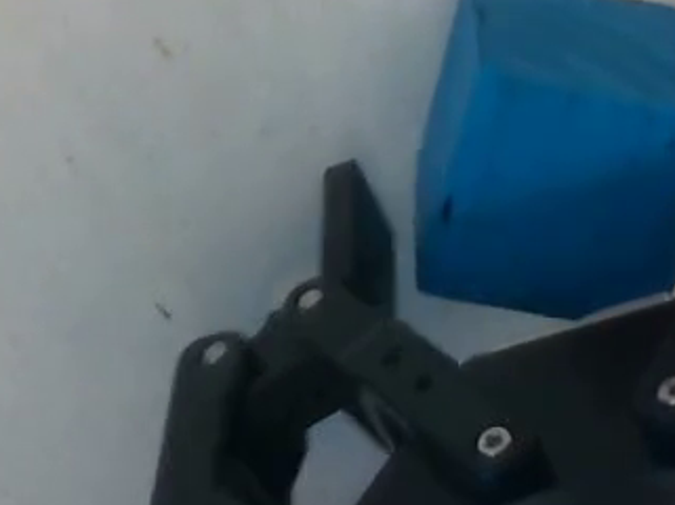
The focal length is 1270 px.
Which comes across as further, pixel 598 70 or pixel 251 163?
pixel 251 163

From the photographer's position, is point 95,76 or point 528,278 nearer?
point 528,278

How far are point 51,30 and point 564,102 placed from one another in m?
0.113

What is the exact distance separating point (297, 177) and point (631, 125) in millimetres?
90

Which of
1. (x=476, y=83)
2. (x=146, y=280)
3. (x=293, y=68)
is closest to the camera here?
(x=476, y=83)

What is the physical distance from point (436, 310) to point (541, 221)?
0.255 feet

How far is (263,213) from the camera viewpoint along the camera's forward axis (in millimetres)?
296

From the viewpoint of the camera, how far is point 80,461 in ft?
1.119

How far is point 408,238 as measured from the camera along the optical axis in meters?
0.298

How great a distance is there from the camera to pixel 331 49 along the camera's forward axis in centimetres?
27.3

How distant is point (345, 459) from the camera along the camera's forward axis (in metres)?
0.337

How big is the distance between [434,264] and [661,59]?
57 millimetres

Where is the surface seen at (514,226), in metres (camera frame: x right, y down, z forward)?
(0.033, -0.005, 0.237)

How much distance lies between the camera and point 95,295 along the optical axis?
31.1 cm

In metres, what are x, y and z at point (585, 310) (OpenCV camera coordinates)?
(0.048, 0.011, 0.248)

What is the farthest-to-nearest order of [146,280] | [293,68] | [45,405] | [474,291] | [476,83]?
1. [45,405]
2. [146,280]
3. [293,68]
4. [474,291]
5. [476,83]

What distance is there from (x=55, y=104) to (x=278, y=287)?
6.7 centimetres

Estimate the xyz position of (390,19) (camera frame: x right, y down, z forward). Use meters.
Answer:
(0.011, -0.048, 0.269)

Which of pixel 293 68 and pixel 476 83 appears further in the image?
pixel 293 68

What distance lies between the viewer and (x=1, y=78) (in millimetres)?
280

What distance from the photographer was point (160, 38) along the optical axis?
27.3cm

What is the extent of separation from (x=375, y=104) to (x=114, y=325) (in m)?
0.088

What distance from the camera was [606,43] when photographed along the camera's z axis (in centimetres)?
24.0
